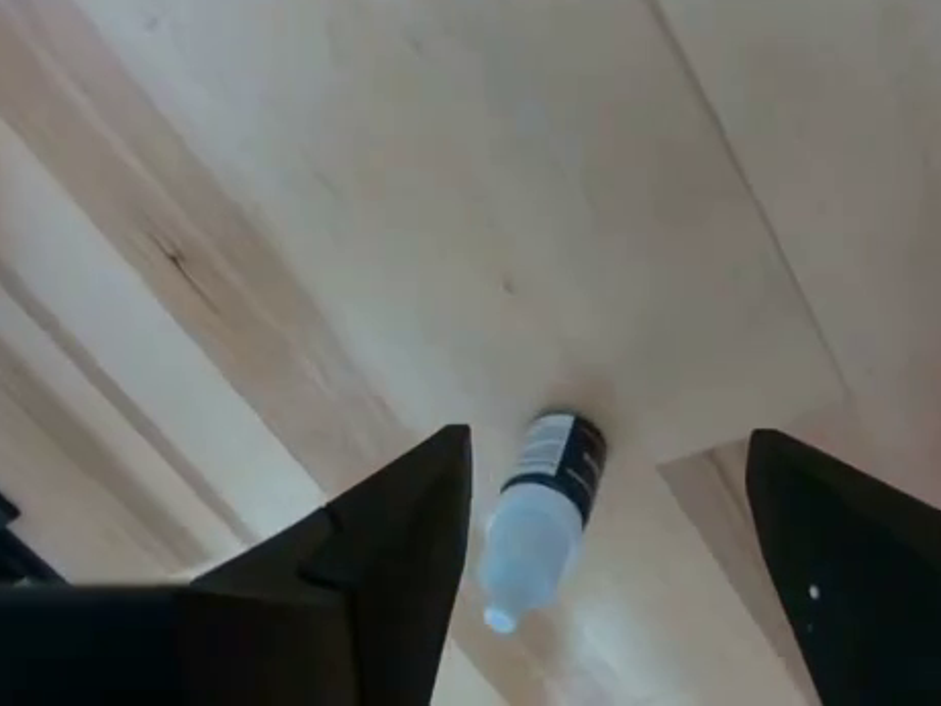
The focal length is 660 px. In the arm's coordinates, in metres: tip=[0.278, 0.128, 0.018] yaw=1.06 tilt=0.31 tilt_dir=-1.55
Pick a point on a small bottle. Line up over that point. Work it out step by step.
Small bottle: at (537, 496)
Spot straight below the gripper: (640, 372)
Error right in the picture ~ -0.014 m
Error up in the picture ~ -0.014 m
Picture right, in the arm's axes = (cos(yaw), sin(yaw)) = (cos(1.06), sin(1.06)) = (0.489, 0.872)
Picture up, in the arm's axes = (-sin(yaw), cos(yaw)) = (-0.872, 0.489)
Move = error right * picture right + error up * picture up = -0.014 * (0.489, 0.872) + (-0.014) * (-0.872, 0.489) = (0.005, -0.019) m
Goal = tip + move = (0.278, 0.128) + (0.005, -0.019) = (0.283, 0.109) m
Length of the move = sqrt(0.005**2 + (-0.019)**2) = 0.01965 m
Lined up before moving (within 0.02 m)? 0.01965 < 0.02, so yes
